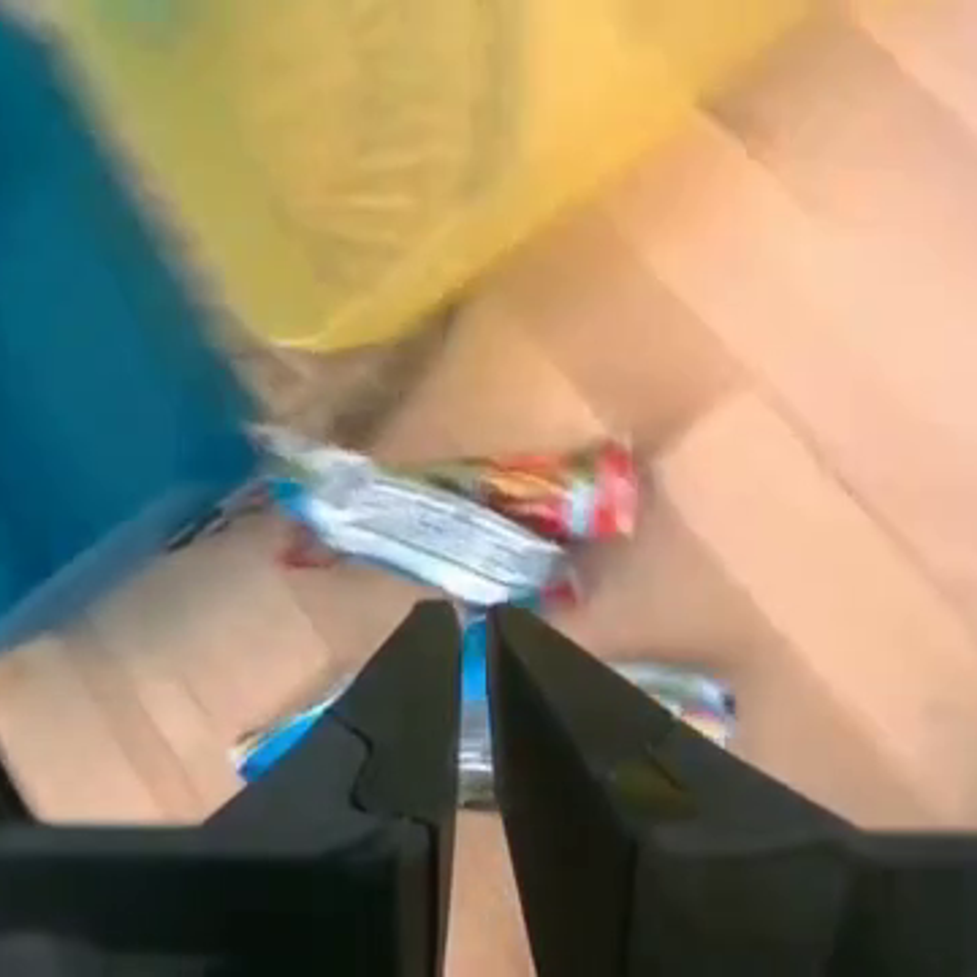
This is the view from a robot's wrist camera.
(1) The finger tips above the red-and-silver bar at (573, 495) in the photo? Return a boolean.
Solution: False.
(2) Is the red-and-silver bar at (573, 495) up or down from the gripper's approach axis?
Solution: For pointing at the red-and-silver bar at (573, 495), the required vertical shift in the gripper frame is down.
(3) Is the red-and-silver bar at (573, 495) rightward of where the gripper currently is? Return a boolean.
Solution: true
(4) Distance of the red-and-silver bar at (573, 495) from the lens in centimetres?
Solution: The scene depth at the red-and-silver bar at (573, 495) is 28.2 centimetres.
